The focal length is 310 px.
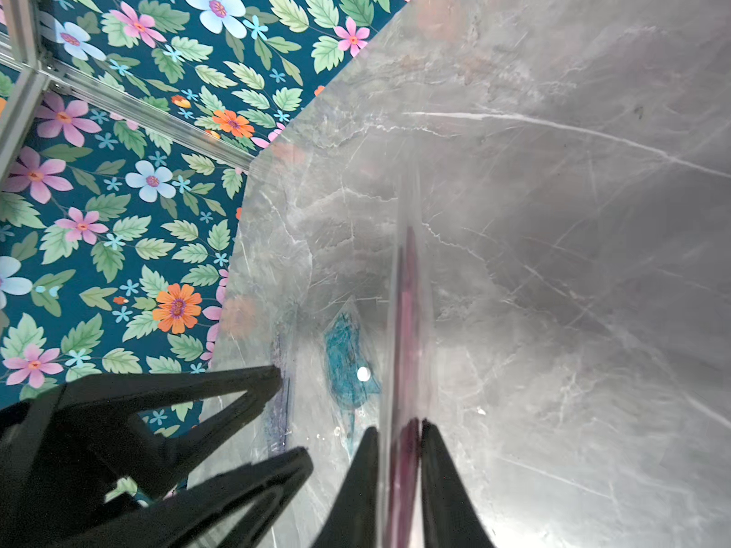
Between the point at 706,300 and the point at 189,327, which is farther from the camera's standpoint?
the point at 189,327

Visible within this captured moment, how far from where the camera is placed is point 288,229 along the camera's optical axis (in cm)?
54.8

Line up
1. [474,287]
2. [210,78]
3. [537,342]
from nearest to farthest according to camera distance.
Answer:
[537,342]
[474,287]
[210,78]

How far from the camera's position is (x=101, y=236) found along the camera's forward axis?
26.70 inches

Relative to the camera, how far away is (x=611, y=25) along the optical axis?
0.198 m

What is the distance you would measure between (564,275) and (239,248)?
0.695m

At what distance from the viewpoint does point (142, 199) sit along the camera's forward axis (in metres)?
0.730

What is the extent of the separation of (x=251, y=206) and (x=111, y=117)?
33.8cm

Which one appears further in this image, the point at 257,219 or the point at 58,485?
the point at 257,219

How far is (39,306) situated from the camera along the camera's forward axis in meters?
0.615

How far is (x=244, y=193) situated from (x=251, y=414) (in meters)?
0.727

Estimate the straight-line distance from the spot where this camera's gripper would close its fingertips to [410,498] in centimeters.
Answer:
5.6

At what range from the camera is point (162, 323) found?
2.393 ft

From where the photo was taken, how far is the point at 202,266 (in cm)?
79.1

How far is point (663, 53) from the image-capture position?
171mm

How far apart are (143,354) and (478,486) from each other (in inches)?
29.08

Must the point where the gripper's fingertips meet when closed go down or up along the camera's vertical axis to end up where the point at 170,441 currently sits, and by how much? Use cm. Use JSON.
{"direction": "down", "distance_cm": 2.0}

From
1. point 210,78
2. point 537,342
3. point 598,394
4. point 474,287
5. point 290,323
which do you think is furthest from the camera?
point 210,78

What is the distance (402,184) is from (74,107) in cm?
75.3

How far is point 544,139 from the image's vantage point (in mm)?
220

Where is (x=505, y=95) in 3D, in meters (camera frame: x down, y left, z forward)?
(-0.146, -0.123, 0.256)

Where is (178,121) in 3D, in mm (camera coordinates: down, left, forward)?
(-339, 440, 761)

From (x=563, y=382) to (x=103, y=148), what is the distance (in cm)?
90.5

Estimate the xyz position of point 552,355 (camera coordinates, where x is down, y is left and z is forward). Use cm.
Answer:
(4.8, -12.0, 18.7)

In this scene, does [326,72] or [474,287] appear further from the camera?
[326,72]

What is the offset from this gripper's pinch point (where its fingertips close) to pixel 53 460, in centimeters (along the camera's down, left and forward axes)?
(1.6, 12.4, 3.0)

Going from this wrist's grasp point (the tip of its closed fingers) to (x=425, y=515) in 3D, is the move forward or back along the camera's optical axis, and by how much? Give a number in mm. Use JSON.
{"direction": "back", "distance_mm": 32}
